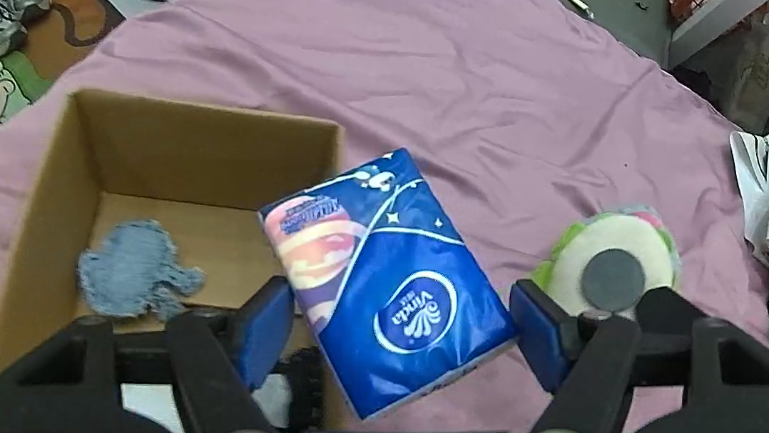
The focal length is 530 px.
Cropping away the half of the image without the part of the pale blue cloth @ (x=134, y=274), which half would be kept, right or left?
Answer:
Left.
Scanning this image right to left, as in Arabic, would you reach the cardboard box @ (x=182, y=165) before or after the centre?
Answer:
After.
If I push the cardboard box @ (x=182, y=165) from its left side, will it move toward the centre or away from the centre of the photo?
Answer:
Toward the centre.
